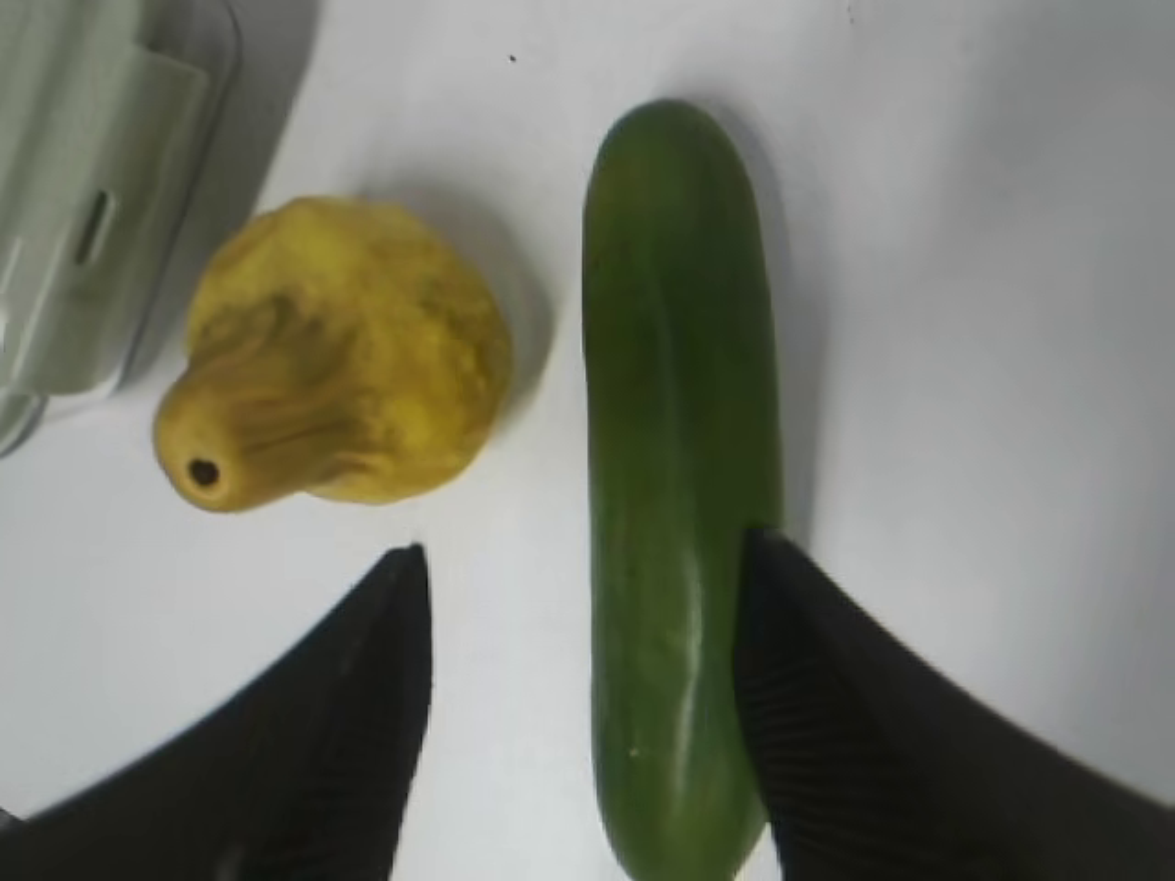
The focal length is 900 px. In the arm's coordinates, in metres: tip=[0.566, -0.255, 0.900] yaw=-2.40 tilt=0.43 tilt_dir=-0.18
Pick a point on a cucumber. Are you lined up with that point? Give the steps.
Cucumber: pixel (678, 478)
Going straight down, the gripper lands at: (662, 505)
Gap right in the picture ~ 0.003 m
Gap up in the picture ~ 0.006 m
Picture right, in the arm's axes = (cos(yaw), sin(yaw)) = (cos(-2.40), sin(-2.40)) = (-0.737, -0.675)
Picture up, in the arm's axes = (-sin(yaw), cos(yaw)) = (0.675, -0.737)
Move = gap right * picture right + gap up * picture up = 0.003 * (-0.737, -0.675) + 0.006 * (0.675, -0.737) = (0.002, -0.006) m
Target = tip + move = (0.566, -0.255) + (0.002, -0.006) = (0.568, -0.261) m
Length of the move = sqrt(0.002**2 + (-0.006)**2) = 0.006 m
Lined up (within 0.02 m)? 0.006 < 0.02, so yes
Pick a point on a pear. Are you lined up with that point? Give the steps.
Pear: pixel (340, 356)
Going straight down, the gripper lands at: (662, 505)
Gap right in the picture ~ -0.062 m
Gap up in the picture ~ 0.031 m
Picture right, in the arm's axes = (cos(yaw), sin(yaw)) = (cos(-2.40), sin(-2.40)) = (-0.737, -0.675)
Picture up, in the arm's axes = (-sin(yaw), cos(yaw)) = (0.675, -0.737)
Move = gap right * picture right + gap up * picture up = -0.062 * (-0.737, -0.675) + 0.031 * (0.675, -0.737) = (0.067, 0.019) m
Target = tip + move = (0.566, -0.255) + (0.067, 0.019) = (0.633, -0.236) m
Length of the move = sqrt(0.067**2 + 0.019**2) = 0.070 m
Lined up (within 0.02 m)? 0.070 >= 0.02, so no
